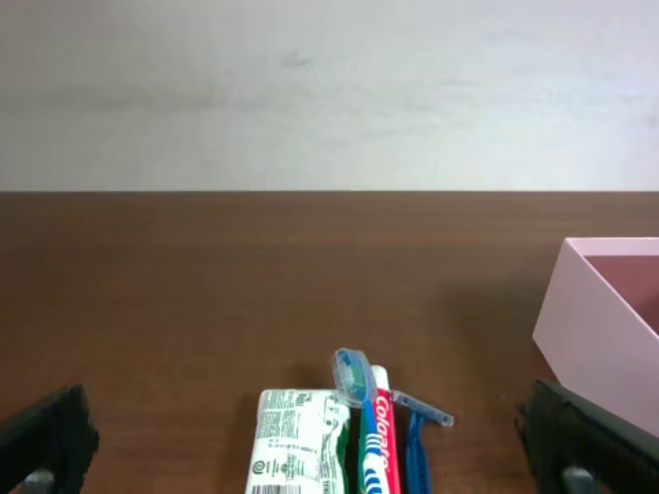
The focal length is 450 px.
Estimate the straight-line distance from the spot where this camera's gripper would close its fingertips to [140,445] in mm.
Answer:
233

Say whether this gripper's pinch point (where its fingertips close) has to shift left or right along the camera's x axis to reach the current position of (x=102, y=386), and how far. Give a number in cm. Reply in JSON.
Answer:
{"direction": "left", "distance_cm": 16.1}

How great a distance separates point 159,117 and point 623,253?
534 mm

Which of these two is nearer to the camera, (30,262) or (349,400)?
(349,400)

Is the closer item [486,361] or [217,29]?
[486,361]

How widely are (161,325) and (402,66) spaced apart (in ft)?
1.35

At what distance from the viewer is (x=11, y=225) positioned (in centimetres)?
53.6

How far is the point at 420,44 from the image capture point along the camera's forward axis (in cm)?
53.9

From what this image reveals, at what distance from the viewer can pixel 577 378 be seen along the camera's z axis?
0.30m

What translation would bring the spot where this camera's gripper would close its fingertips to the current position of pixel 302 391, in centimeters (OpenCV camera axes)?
(-1.2, 5.7, 18.4)

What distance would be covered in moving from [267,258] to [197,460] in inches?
9.34

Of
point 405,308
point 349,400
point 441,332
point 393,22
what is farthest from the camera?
point 393,22

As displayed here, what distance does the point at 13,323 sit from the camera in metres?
0.38

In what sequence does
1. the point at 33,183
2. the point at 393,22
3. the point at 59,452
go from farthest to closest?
the point at 33,183
the point at 393,22
the point at 59,452

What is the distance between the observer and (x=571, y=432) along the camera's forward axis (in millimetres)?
79

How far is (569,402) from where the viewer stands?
0.267 ft

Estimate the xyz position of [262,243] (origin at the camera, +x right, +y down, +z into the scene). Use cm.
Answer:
(-7.5, -0.4, 49.9)

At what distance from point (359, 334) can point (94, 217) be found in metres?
0.39

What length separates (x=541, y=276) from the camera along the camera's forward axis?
0.45 m

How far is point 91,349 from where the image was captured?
351 mm

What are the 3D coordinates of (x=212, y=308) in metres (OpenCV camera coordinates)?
(-0.106, 0.055, 0.399)

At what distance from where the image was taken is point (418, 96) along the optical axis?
56.9 centimetres

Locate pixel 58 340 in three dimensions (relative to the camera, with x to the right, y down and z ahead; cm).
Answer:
(-22.5, 7.8, 35.8)

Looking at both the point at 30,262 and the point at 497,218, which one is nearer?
the point at 30,262

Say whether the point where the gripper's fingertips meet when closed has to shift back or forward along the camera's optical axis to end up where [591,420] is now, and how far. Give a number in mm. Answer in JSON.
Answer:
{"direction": "back", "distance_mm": 20}

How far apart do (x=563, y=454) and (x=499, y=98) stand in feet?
1.85

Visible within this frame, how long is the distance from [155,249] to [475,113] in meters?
0.43
